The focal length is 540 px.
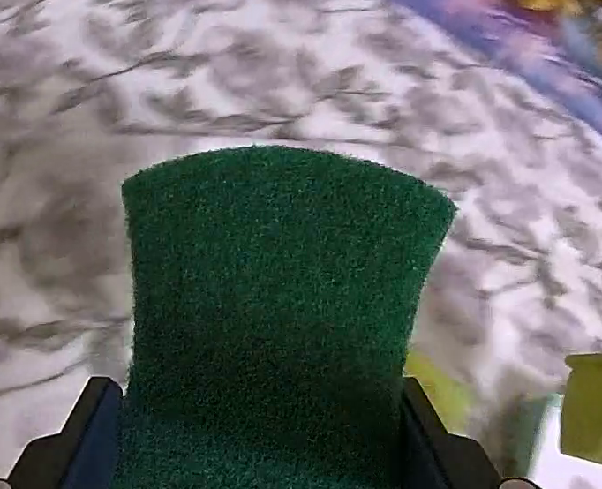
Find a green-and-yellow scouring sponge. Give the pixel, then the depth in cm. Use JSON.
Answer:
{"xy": [282, 377], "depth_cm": 10.6}

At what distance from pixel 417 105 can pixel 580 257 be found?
0.175m

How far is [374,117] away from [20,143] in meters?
0.241

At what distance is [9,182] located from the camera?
27.4 centimetres

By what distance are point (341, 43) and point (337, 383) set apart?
1.180 ft

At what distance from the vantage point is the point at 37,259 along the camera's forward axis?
0.261 meters

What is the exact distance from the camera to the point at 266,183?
0.116 meters

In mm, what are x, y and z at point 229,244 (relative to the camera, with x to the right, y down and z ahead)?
(-15, 0, 113)

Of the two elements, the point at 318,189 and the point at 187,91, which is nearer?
the point at 318,189

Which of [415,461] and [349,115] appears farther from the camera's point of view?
[349,115]

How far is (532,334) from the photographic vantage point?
1.114 ft

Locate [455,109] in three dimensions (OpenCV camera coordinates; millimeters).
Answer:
(126, -108, 417)

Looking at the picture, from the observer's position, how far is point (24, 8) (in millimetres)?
337

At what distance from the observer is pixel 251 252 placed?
112mm

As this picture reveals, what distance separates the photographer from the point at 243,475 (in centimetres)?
10.3

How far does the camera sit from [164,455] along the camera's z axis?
0.106 m

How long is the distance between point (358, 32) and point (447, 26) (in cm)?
9.9
